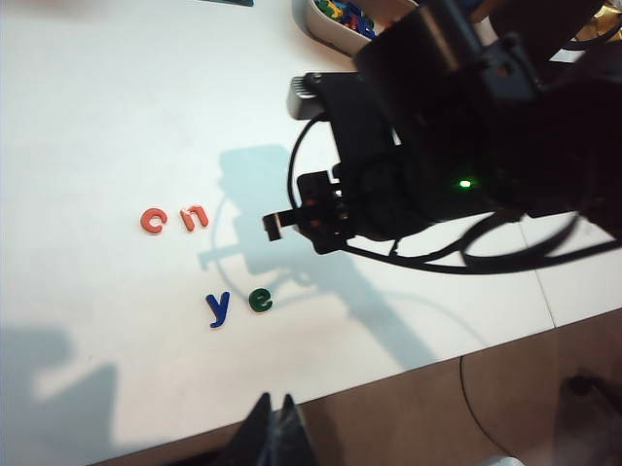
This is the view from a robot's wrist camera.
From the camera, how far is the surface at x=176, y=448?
0.381 m.

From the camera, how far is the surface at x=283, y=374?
0.437 m.

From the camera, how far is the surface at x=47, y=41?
0.447 m.

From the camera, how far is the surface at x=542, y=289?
0.624 m.

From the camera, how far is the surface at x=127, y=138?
0.448 m.

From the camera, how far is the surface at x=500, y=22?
0.770 m.

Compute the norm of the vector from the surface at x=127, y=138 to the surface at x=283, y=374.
0.282 m.

